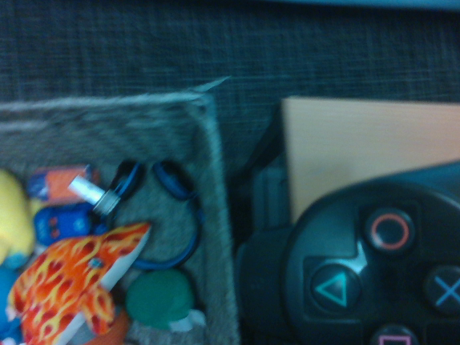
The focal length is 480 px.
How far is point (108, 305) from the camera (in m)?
0.60
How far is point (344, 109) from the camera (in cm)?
30.6
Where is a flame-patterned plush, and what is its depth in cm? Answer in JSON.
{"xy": [61, 294], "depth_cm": 58.5}
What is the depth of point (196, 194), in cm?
67.8
